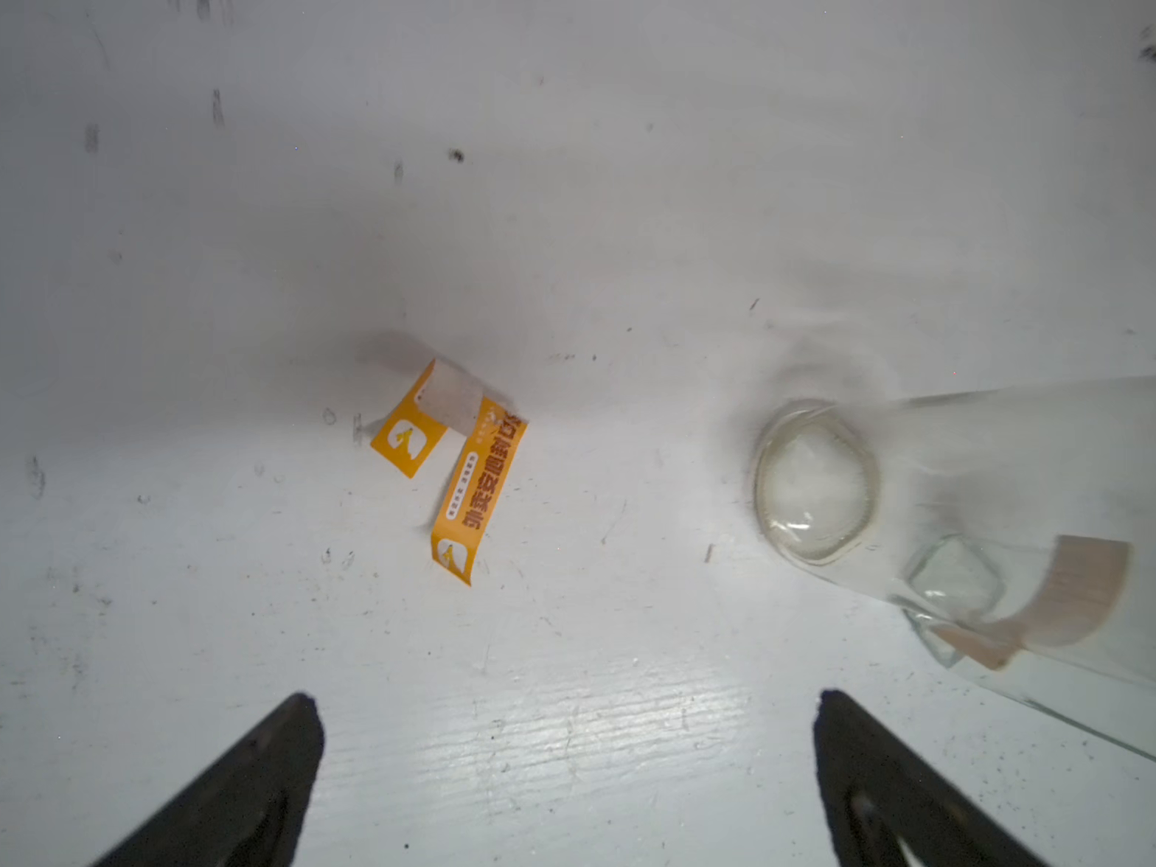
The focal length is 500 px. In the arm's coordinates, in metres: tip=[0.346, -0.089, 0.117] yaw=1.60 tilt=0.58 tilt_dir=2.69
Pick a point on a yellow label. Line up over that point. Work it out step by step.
Yellow label: pixel (485, 474)
Going straight down, the gripper lands at: (485, 578)
Gap right in the image ≈ -0.001 m
Gap up in the image ≈ 0.039 m
Image right, in the arm's axes = (cos(yaw), sin(yaw)) = (cos(1.60), sin(1.60)) = (-0.029, 1.000)
Image up, in the arm's axes = (-sin(yaw), cos(yaw)) = (-1.000, -0.029)
Move = gap right × image right + gap up × image up = -0.001 × (-0.029, 1.000) + 0.039 × (-1.000, -0.029) = (-0.039, -0.002) m
New position = tip + move = (0.346, -0.089) + (-0.039, -0.002) = (0.307, -0.091) m
Distance to move = √((-0.039)² + (-0.002)²) = 0.039 m
Lined up before moving (within 0.02 m)? 0.039 ≥ 0.02, so no
